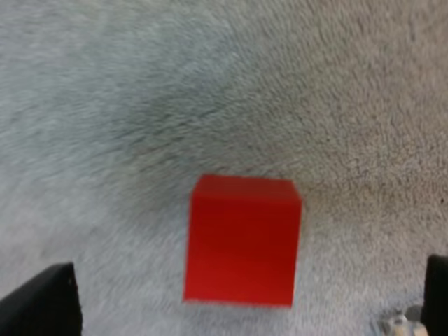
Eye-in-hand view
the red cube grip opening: 4.0 centimetres.
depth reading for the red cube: 15.3 centimetres.
